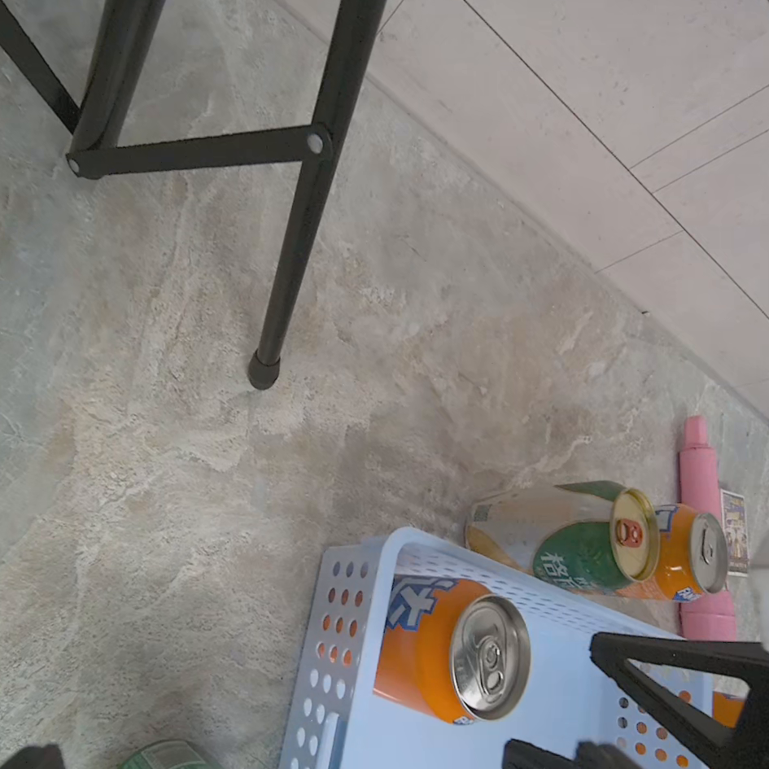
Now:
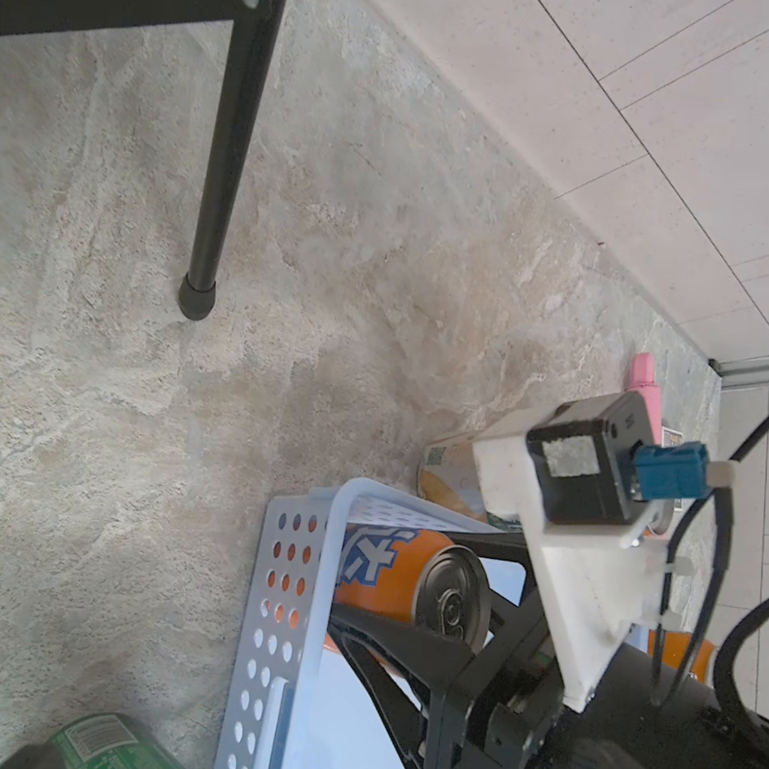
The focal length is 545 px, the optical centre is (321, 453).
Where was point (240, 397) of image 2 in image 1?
[299, 456]
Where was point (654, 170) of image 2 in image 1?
[691, 243]
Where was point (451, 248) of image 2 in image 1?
[492, 321]
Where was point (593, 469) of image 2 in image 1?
moved
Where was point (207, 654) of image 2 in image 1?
[266, 692]
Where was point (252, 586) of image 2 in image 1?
[308, 630]
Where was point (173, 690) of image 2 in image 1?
[236, 724]
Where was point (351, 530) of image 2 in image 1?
[397, 579]
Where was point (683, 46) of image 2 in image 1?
[707, 136]
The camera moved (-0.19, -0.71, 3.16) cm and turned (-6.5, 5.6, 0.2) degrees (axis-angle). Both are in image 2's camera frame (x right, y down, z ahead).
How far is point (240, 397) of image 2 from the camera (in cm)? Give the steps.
In image 1: (299, 456)
Lens distortion: small
Corrected for the turn = (299, 456) rotated by (6.5, -5.6, -0.2) degrees = (245, 394)
Shift in x = 245 - 240 = 5 px, too small to triangulate
Depth by eye ~ 30.8 cm
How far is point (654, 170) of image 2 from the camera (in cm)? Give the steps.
In image 1: (691, 243)
Lens distortion: small, but non-square pixels can throw off triangulation
Depth by eye ~ 49.4 cm
